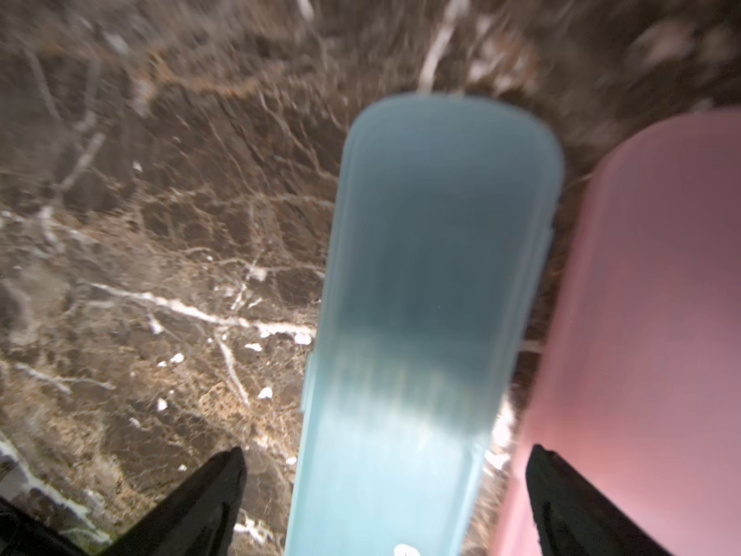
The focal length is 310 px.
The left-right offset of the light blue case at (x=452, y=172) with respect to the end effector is 2.6 cm right.
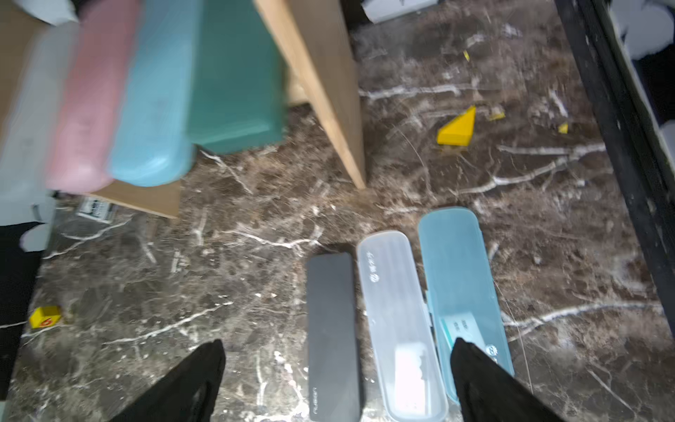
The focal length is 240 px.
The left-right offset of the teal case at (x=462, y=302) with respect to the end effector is 15.6 cm right.
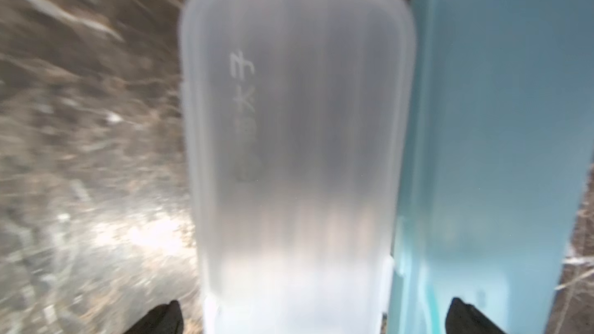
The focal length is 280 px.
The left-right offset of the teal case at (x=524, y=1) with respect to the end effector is 7.8 cm right.
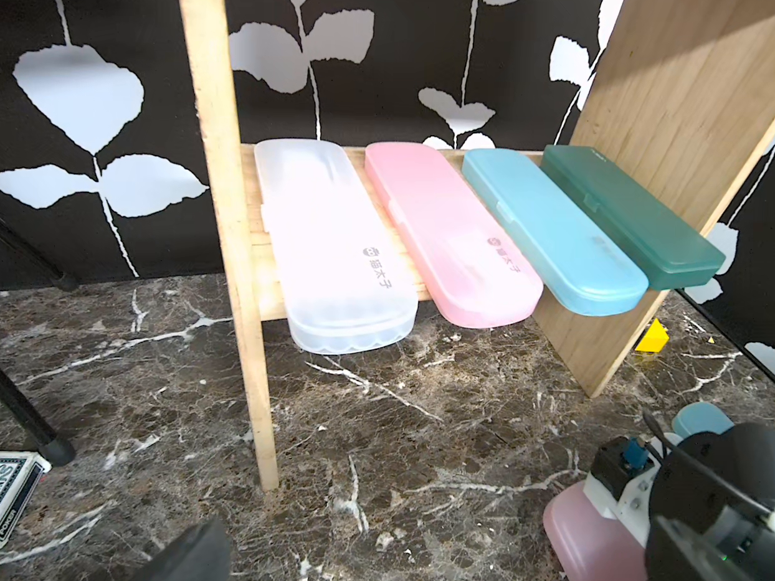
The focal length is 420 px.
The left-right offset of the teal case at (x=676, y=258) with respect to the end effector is 18.2 cm right.
